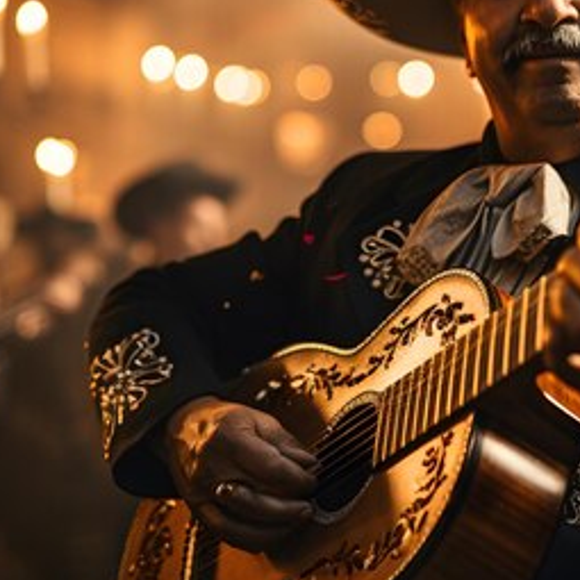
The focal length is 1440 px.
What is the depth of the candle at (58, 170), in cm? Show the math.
Edge pixels: (57, 137), (52, 210)
Real size: about 21.6 cm
Size in pixels = sqrt((57 - 52)^2 + (210 - 137)^2) = 73 px
Depth = focal length * real size / size in pixels = 1440 * 21.6 / 73 = 426.1 cm
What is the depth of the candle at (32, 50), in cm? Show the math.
Edge pixels: (31, 0), (33, 90)
Real size: about 27.8 cm
Size in pixels = sqrt((33 - 31)^2 + (90 - 0)^2) = 90 px
Depth = focal length * real size / size in pixels = 1440 * 27.8 / 90 = 444.8 cm
